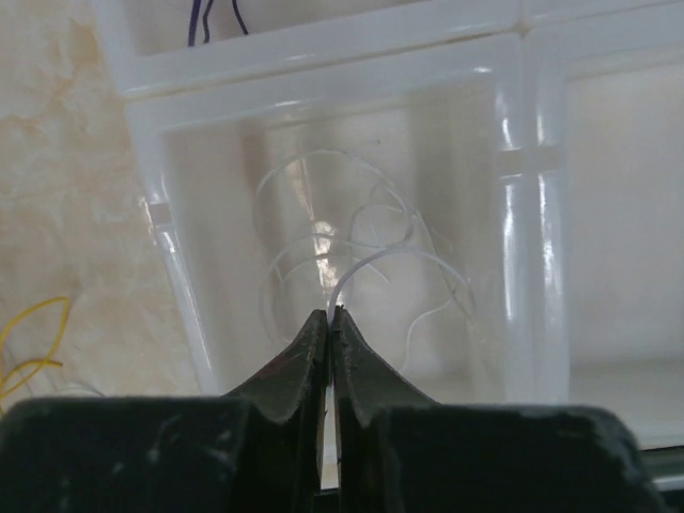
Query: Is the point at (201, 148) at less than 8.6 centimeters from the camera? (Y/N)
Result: N
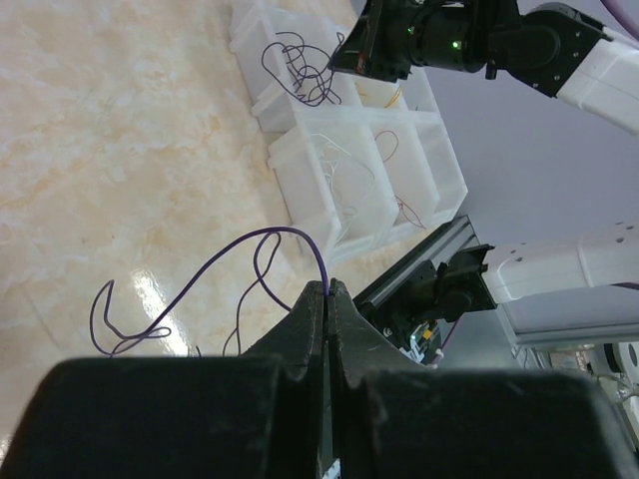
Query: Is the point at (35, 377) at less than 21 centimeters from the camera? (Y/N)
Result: N
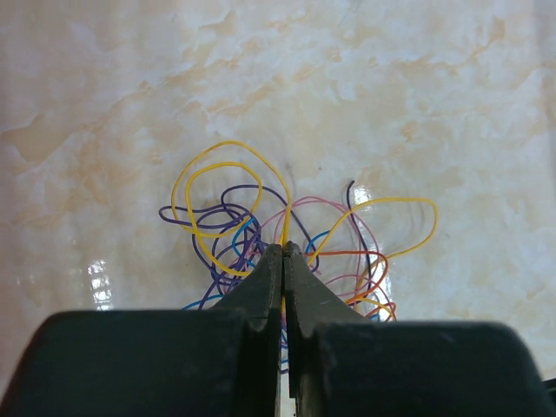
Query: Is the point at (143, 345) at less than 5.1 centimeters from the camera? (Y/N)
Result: Y
